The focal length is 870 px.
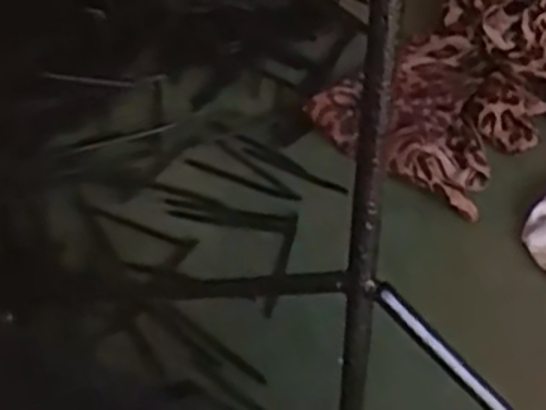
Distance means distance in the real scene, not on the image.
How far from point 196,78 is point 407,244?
10.31 inches

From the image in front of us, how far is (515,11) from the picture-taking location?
757 millimetres

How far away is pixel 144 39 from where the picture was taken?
32.71 inches

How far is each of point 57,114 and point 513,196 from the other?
38.5 cm

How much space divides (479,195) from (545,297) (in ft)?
0.373

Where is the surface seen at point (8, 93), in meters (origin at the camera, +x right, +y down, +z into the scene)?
(-0.222, -0.095, 0.756)

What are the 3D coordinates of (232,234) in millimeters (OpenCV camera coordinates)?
(-30, 22, 687)

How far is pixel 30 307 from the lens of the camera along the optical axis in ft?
1.983

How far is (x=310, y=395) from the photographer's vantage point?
1.860ft

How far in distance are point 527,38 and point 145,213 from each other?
0.365 meters

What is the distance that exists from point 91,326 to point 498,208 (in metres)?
0.324

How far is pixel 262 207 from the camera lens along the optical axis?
695 mm

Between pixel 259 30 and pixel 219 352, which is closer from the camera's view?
pixel 219 352

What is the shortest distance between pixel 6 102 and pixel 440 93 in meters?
0.368

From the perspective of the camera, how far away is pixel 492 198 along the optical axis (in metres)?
0.696

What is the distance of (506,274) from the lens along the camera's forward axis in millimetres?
631

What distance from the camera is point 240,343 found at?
0.592m

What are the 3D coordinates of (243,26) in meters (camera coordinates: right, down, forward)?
(-0.028, -0.174, 0.844)

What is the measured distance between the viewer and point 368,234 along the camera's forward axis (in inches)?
11.73
